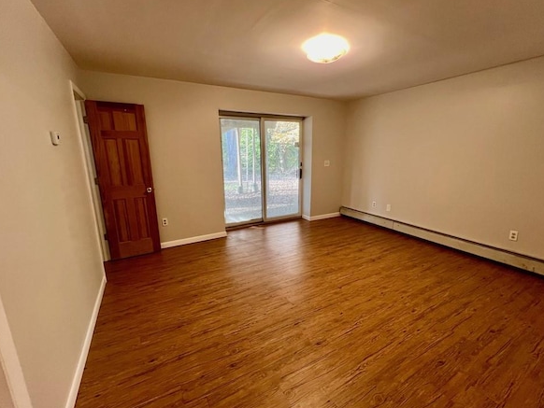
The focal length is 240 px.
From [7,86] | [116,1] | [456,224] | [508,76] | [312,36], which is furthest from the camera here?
[456,224]

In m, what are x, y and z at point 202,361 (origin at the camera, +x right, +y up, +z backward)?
(-0.48, -1.10, -1.67)

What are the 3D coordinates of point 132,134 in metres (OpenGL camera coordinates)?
(-1.76, 0.88, -3.09)

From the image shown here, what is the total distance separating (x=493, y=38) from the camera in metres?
1.99

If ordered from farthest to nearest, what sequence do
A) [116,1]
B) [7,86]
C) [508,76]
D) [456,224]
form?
[456,224]
[508,76]
[116,1]
[7,86]

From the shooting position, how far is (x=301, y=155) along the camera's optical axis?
16.0ft

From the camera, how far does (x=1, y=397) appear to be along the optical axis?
0.88 meters

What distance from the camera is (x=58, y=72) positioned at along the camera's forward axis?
198cm

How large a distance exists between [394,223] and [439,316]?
226cm

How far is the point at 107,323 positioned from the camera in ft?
6.79

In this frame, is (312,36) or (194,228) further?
(194,228)

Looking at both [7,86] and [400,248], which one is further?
[400,248]

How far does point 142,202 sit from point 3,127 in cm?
232

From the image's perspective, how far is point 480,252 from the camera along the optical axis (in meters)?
2.99

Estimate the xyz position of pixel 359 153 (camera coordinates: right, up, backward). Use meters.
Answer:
(1.75, 1.00, -4.70)

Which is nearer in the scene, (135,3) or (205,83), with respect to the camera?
(135,3)

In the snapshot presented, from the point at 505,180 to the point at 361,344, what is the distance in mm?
2679

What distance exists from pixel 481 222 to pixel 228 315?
10.9 feet

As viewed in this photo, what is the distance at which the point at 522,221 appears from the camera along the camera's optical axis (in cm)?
266

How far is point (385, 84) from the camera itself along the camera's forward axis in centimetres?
345

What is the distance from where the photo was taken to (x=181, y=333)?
1.93 metres

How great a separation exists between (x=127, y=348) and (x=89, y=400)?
38 centimetres

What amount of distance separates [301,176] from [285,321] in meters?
3.39
